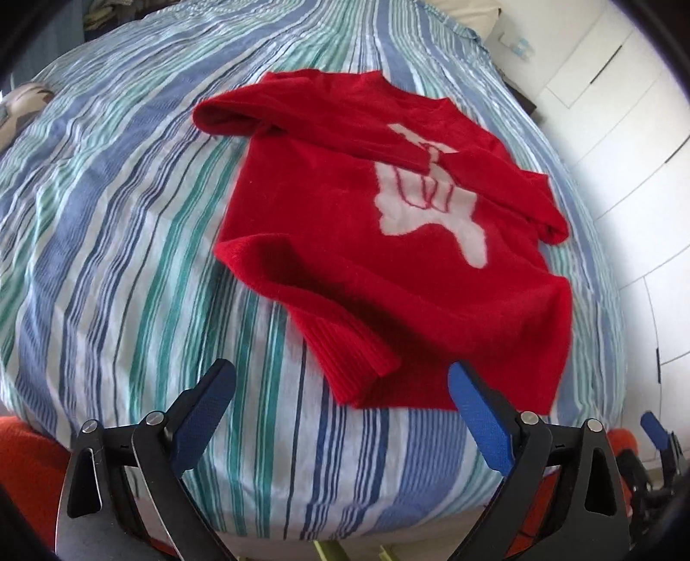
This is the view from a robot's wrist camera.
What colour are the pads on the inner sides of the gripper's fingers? Blue
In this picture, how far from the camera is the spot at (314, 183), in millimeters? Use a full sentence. The camera sees the spot at (314, 183) at a depth of 204 millimeters.
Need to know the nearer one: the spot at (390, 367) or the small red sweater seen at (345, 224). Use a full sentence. Out of the spot at (390, 367) and the small red sweater seen at (345, 224), closest to the camera is the spot at (390, 367).
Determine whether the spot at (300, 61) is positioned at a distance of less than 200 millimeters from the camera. no
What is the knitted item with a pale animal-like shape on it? It is a sweater.
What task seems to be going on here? Folding clothing on a bed
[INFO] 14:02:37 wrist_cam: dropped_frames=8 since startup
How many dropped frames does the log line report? The log line reports 8 dropped frames.
